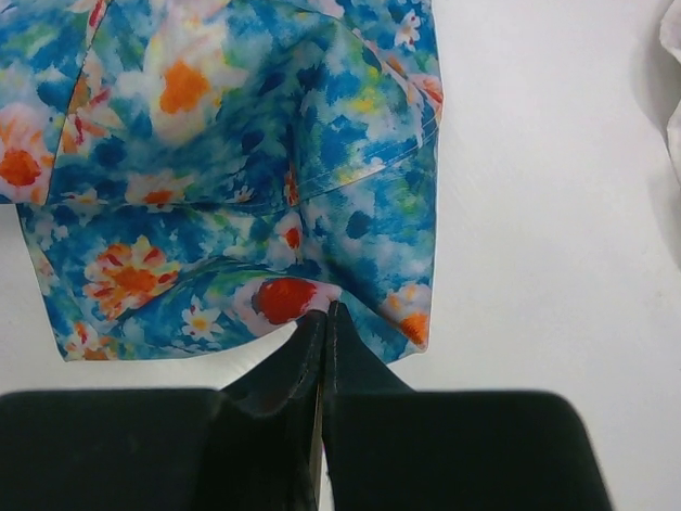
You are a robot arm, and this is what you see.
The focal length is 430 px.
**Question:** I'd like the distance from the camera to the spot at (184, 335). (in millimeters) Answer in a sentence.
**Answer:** It's 184 mm away.

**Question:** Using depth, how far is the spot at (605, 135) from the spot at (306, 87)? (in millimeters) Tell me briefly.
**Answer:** ~208 mm

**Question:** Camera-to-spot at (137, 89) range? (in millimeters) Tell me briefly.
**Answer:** Around 124 mm.

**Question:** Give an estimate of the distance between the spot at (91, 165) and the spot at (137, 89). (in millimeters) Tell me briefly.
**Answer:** Around 30 mm.

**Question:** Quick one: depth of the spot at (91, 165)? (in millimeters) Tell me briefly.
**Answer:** Depth: 135 mm.

